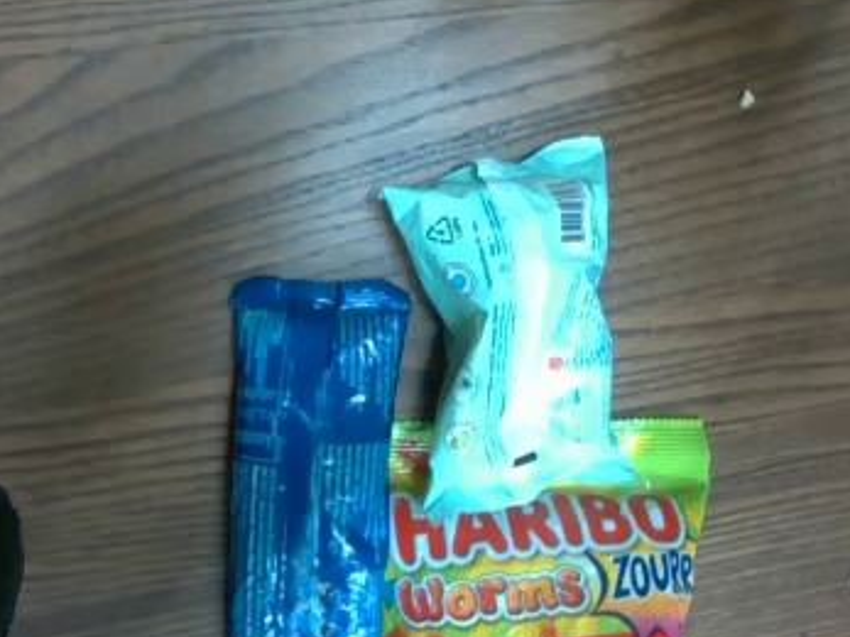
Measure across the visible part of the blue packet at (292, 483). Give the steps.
Real span ~ 5.2 cm
Endpoints: (233, 483), (388, 485)
Span in the image = sqrt((388 - 233)**2 + (485 - 483)**2) = 155 px
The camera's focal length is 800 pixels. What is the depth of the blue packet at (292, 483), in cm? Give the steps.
Depth = focal length * real span / span in the image = 800 * 5.2 / 155 = 26.8 cm
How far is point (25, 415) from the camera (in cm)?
27.5
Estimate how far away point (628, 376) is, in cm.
31.6
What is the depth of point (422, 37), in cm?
29.4
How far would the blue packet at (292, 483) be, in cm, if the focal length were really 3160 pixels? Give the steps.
Depth = focal length * real span / span in the image = 3160 * 5.2 / 155 = 106.0 cm
